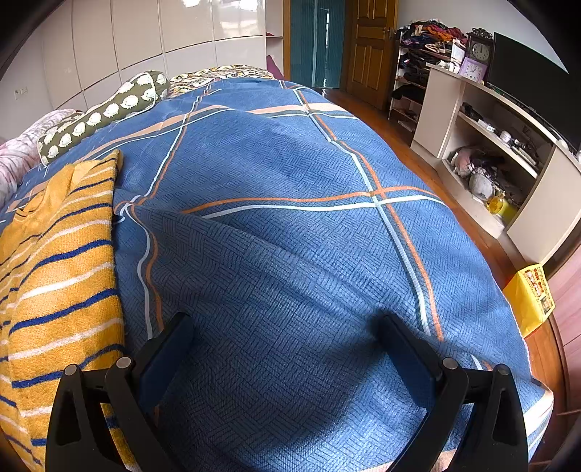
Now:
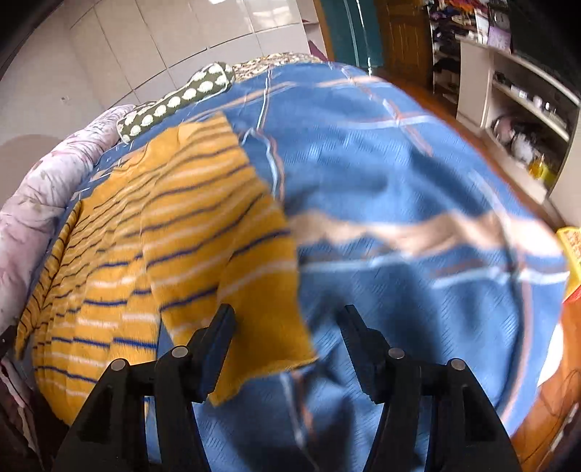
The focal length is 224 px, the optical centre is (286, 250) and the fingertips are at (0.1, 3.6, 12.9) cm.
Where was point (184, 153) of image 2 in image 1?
[49, 234]
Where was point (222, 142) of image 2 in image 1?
[88, 228]
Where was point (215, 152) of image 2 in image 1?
[76, 249]
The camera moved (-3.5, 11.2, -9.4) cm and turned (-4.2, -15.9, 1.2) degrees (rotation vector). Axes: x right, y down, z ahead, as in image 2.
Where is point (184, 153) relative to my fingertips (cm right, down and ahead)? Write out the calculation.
In image 1: (49, 234)
Lens distortion: too large to triangulate
Depth by eye ≈ 24.9 cm
Right of the camera ≈ -13.3 cm
Down from the camera ≈ -12.5 cm
Offset = (right, down, depth) - fingertips = (-13.3, -12.5, 24.9) - (0.1, 3.6, 12.9) = (-13.4, -16.1, 12.0) cm
Between the fingers? no
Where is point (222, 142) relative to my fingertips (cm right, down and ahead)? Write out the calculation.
In image 1: (88, 228)
Lens distortion: too large to triangulate
Depth by eye ≈ 25.4 cm
Right of the camera ≈ -8.2 cm
Down from the camera ≈ -13.8 cm
Offset = (right, down, depth) - fingertips = (-8.2, -13.8, 25.4) - (0.1, 3.6, 12.9) = (-8.3, -17.4, 12.5) cm
Between the fingers? no
